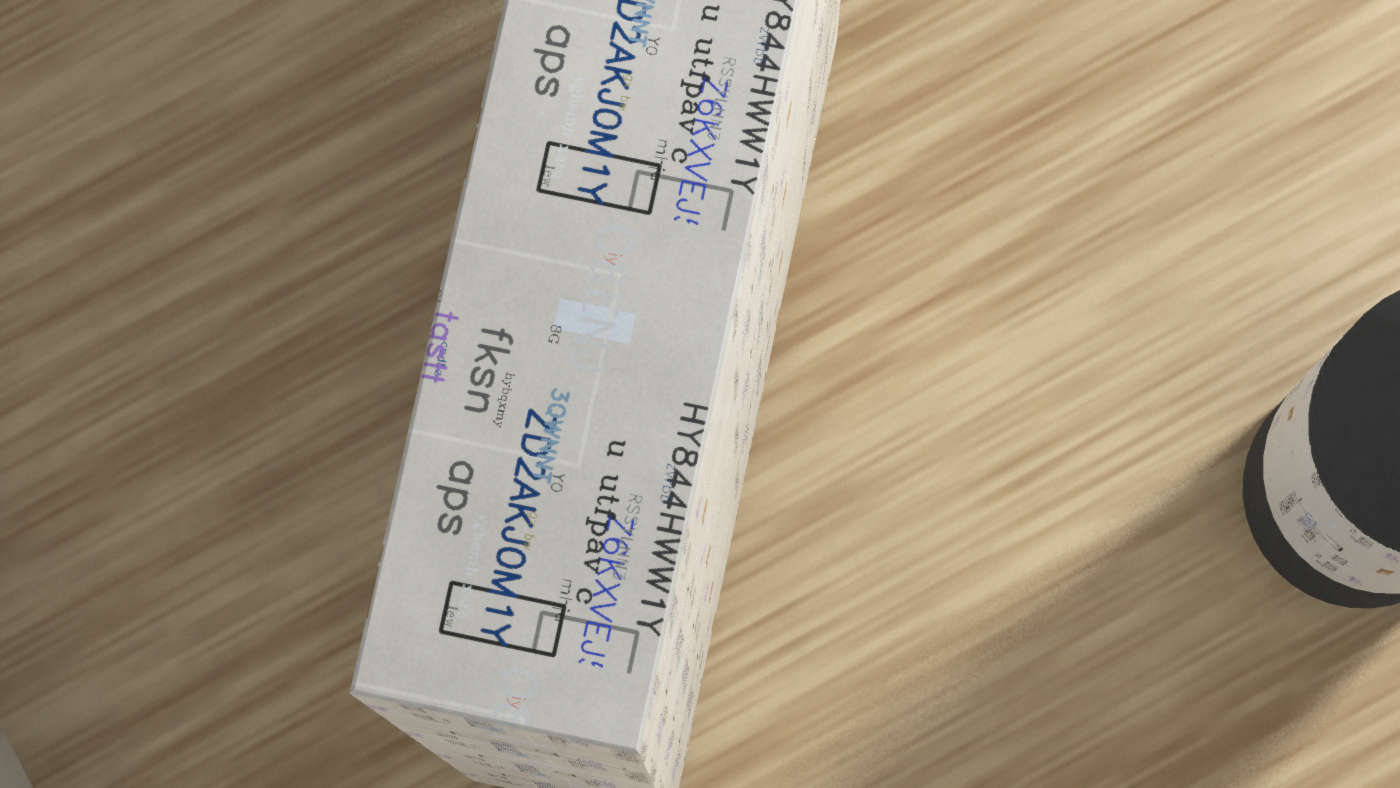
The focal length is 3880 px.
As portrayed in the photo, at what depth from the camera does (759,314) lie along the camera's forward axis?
824 mm

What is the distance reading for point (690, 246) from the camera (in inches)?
26.58

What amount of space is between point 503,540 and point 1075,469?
13.33 inches

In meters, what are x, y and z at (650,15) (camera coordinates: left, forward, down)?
(0.009, 0.681, -0.067)

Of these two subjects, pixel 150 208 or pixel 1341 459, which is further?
pixel 150 208

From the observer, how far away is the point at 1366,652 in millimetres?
973

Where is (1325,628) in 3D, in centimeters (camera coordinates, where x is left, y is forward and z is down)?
(-15.7, 97.4, 5.9)

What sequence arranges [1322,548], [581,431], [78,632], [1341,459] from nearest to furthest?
[581,431] < [1341,459] < [1322,548] < [78,632]

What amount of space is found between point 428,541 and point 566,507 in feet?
0.080

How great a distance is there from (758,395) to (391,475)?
100mm

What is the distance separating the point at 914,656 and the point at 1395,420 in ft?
0.637

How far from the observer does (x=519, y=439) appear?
2.200 ft

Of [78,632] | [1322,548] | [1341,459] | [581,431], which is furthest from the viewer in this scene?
[78,632]

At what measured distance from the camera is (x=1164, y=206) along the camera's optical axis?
99.1 centimetres

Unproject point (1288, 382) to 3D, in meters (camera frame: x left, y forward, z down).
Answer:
(-0.149, 0.984, -0.003)

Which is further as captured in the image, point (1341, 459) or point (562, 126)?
point (1341, 459)

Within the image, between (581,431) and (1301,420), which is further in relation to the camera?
(1301,420)

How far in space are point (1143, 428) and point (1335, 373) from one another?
0.144m

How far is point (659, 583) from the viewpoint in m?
0.667

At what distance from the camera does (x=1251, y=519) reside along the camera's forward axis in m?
0.971

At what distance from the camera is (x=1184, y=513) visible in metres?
0.979

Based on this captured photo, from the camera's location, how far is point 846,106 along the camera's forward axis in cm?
99.5

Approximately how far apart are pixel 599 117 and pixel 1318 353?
35.4cm
